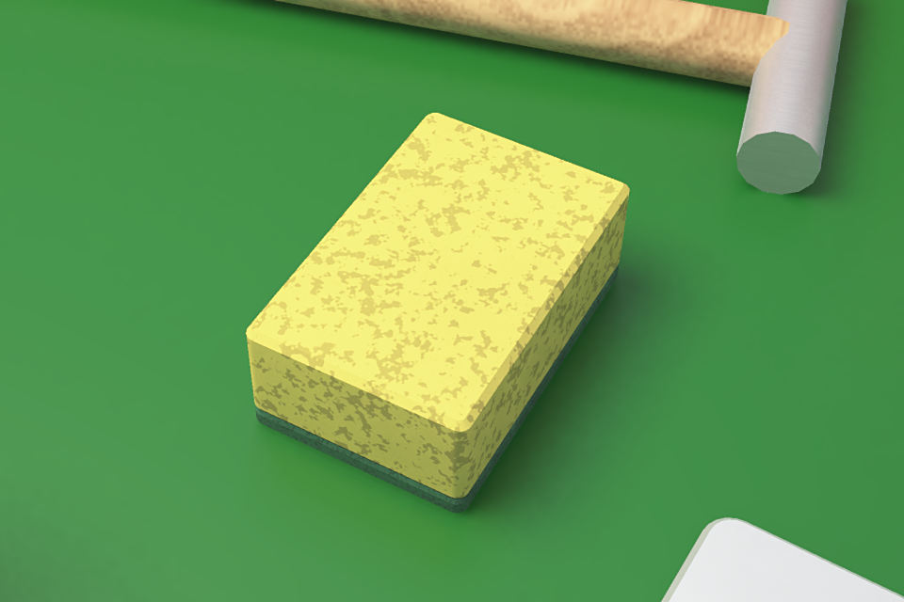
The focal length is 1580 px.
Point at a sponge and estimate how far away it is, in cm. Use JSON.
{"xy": [438, 308], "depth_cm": 42.9}
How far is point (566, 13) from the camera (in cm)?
54.5
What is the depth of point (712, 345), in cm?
47.4
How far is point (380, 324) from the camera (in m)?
0.42
